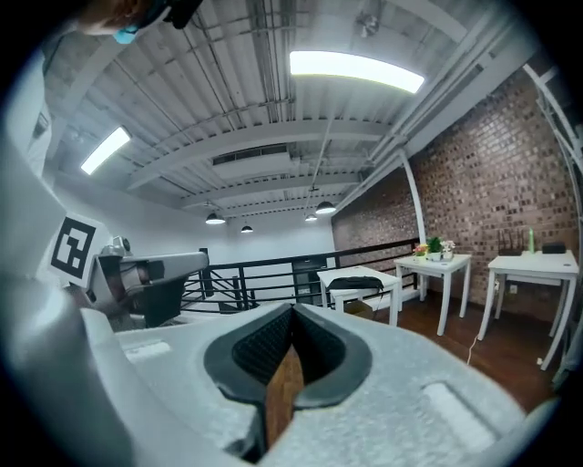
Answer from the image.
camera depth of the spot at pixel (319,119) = 1732 mm
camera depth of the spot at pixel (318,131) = 1704 mm
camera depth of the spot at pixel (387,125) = 1725 mm
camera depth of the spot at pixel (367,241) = 3814 mm
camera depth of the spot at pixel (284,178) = 3598 mm
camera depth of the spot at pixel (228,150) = 1777 mm
